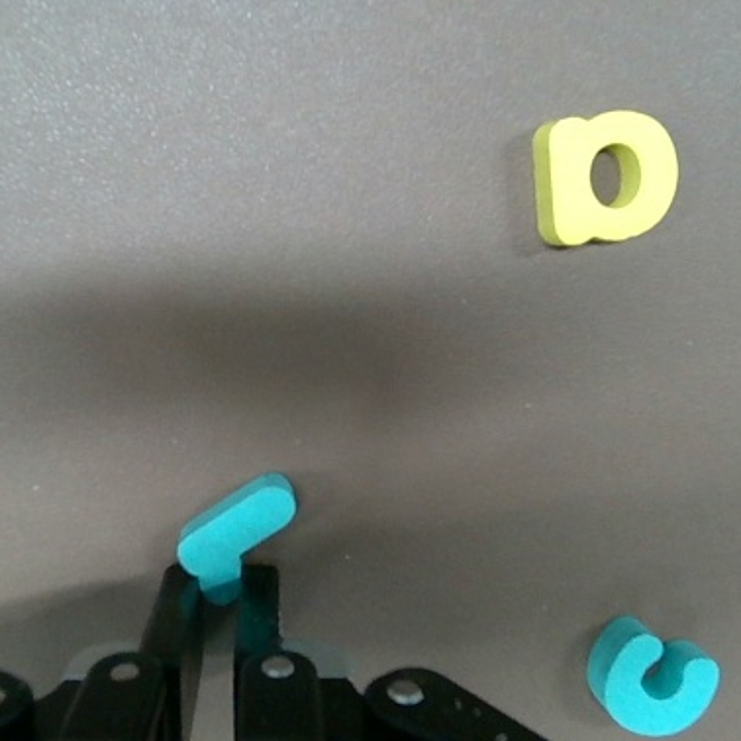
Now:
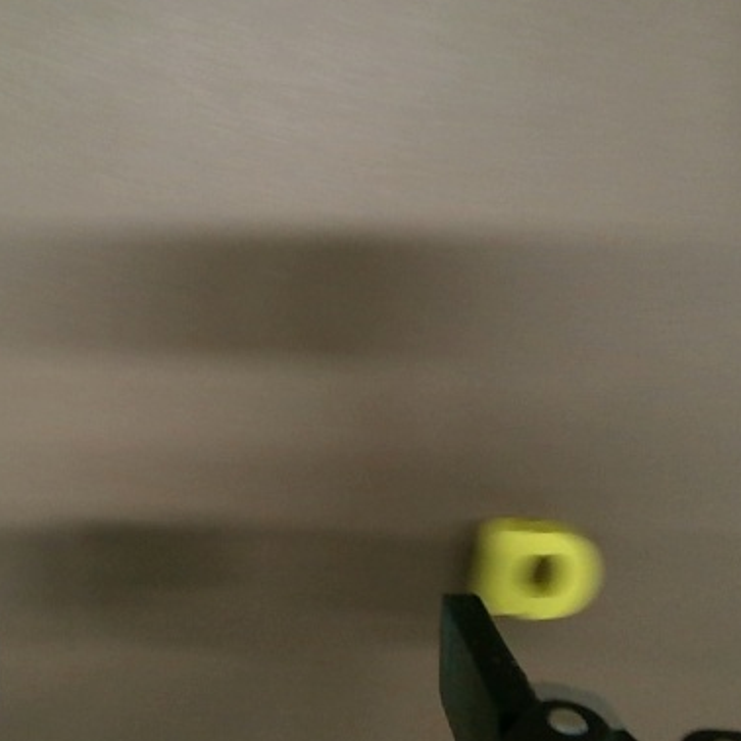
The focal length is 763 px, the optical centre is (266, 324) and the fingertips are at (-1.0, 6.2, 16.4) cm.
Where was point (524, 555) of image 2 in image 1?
[591, 150]
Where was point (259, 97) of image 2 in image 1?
out of view
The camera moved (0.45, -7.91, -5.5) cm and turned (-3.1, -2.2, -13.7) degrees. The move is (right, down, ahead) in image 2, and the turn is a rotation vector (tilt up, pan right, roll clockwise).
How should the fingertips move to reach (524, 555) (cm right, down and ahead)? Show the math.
Match in image 1: (591, 150)
Lens distortion: small
Without the rotation = (591, 150) rotated by (3.1, 2.2, 13.7) degrees = (668, 191)
Disparity in y = 191 - 555 = -364 px
Pixels from centre = 191 - 324 = -133 px
Depth = (focal length * move down - pixels from centre * move ahead) / disparity = (763 * (-7.91) - (-133) * (-5.5)) / (-364) = (-6035.33 - 731.5) / (-364) = -6766.83 / (-364) = 18.6 cm
Right of the camera = (x - centre x) * depth / focal length = (524 - 266) * 18.6 / 763 = 6.3 cm
Down from the camera = (y - centre y) * depth / focal length = (555 - 324) * 18.6 / 763 = 5.6 cm
From the fingertips = (right, down, depth) - fingertips = (6.3, 5.6, 18.6) - (-1.0, 6.2, 16.4) = (7.3, -0.6, 2.2) cm
Between the fingers? no
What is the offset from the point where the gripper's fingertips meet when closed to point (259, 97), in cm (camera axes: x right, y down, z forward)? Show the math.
Match in image 1: out of view, so can't triangulate
Estimated depth ~ 17.5 cm
Right of the camera = (x - centre x) * depth / focal length = (259 - 266) * 17.5 / 763 = -0.2 cm
Down from the camera = (y - centre y) * depth / focal length = (97 - 324) * 17.5 / 763 = -5.2 cm
From the fingertips = (right, down, depth) - fingertips = (-0.2, -5.2, 17.5) - (-1.0, 6.2, 16.4) = (0.8, -11.4, 1.1) cm
Between the fingers? no
